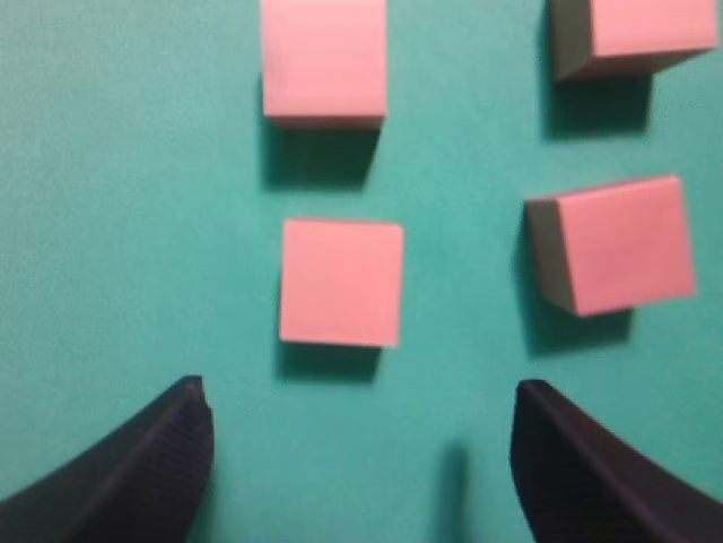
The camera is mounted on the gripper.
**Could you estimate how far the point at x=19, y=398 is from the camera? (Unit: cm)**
The point at x=19, y=398 sits about 17.2 centimeters away.

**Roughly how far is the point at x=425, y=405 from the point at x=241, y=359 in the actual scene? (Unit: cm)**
Around 5.9 centimeters, point to point.

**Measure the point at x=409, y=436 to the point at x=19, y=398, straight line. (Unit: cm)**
They're about 12.1 centimeters apart.

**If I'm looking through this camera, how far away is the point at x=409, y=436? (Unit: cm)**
Its depth is about 17.4 centimeters.

